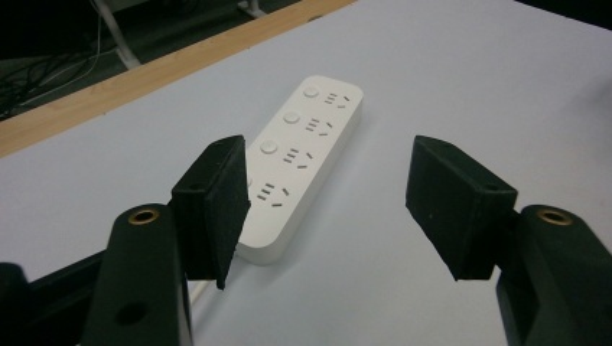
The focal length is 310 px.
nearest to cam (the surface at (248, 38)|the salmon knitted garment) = no salmon knitted garment in this image
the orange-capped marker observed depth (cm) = not visible
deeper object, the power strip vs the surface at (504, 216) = power strip
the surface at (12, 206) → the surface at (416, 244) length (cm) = 36.1
